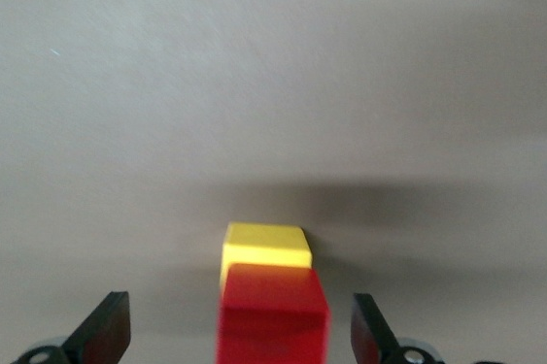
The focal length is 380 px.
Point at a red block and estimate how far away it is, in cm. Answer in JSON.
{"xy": [274, 313], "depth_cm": 16.7}
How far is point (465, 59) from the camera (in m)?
0.244
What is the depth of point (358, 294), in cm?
14.5
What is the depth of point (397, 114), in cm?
24.8
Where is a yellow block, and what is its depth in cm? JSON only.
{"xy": [250, 243], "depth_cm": 21.6}
